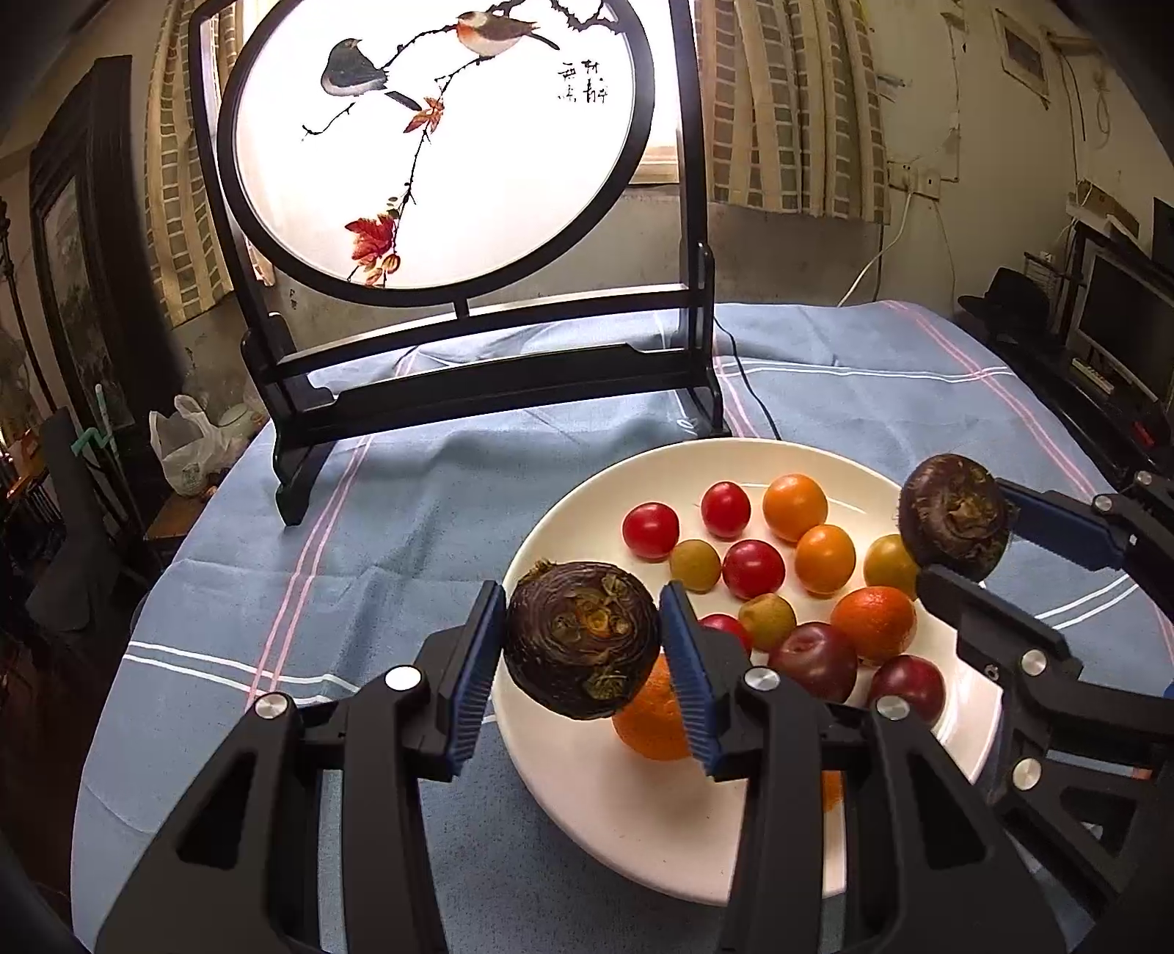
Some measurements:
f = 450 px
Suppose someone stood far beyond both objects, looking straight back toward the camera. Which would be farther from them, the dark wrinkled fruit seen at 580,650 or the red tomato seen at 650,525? the dark wrinkled fruit
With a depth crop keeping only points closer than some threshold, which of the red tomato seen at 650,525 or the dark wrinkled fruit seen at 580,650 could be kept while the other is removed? the dark wrinkled fruit
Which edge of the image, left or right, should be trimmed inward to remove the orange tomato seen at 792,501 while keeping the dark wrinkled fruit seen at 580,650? right
